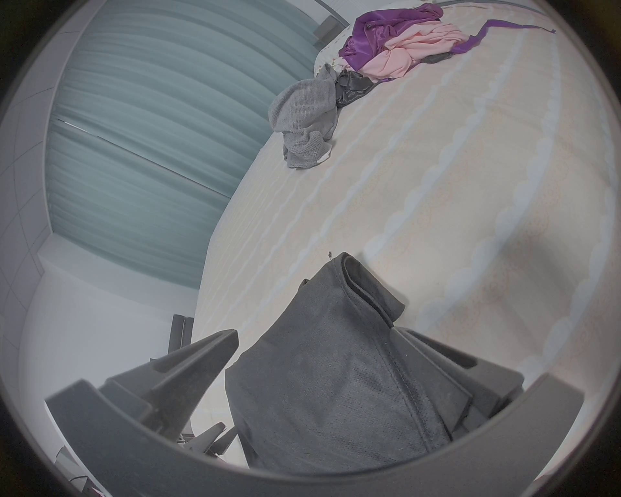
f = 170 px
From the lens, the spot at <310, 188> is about 11.1 inches away.
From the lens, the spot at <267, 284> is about 11.2 inches away.
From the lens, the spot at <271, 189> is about 17.6 inches away.
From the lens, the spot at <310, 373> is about 5.4 inches away.
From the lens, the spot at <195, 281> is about 84.4 inches away.
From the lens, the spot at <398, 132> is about 6.7 inches away.
